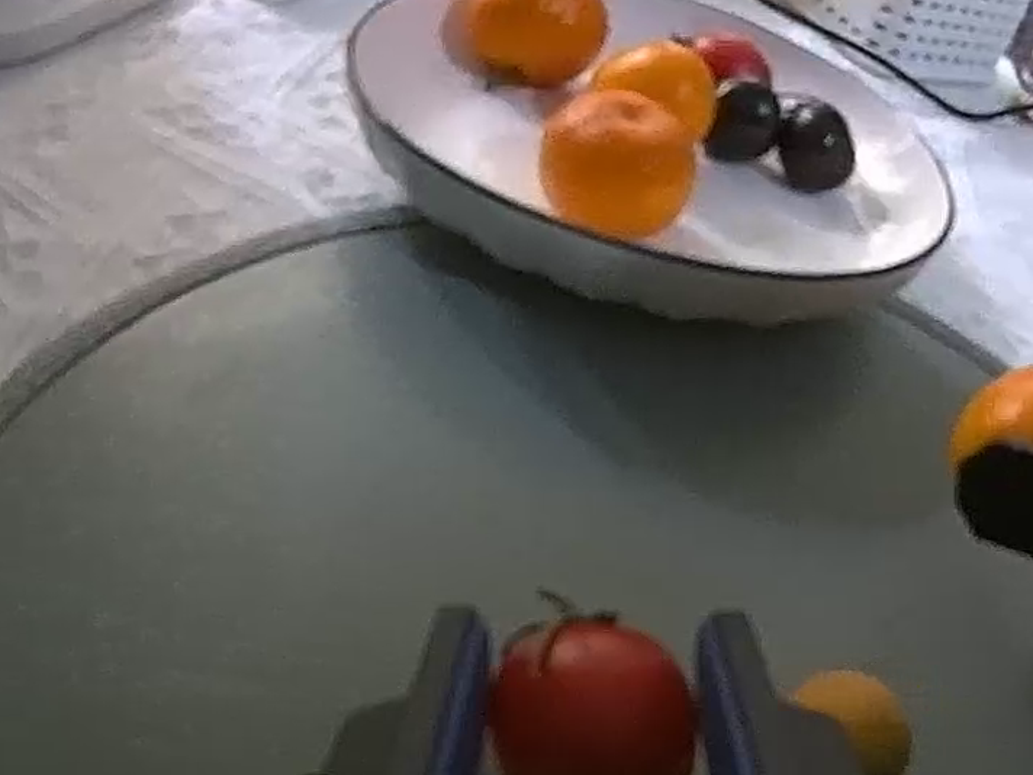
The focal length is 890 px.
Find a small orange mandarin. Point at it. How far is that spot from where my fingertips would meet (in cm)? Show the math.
Where the fingertips would meet: pixel (582, 651), depth ≈ 13.1 cm
Small orange mandarin: pixel (620, 158), depth ≈ 19.9 cm
Ahead = object depth − fingertip depth = 19.9 − 13.1 = 6.8 cm
Right of the fingertips ≈ 0.9 cm
Down from the fingertips ≈ -9.5 cm
Total distance = √(ahead² + right² + down²) = √(6.8² + 0.9² + (-9.5)²) = 11.7 cm
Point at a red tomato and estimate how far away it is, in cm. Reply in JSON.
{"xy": [588, 708], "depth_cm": 11.1}
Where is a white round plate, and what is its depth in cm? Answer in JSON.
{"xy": [499, 211], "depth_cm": 18.1}
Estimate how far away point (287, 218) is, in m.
0.212
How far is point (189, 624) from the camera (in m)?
0.136
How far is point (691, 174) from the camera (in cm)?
21.3
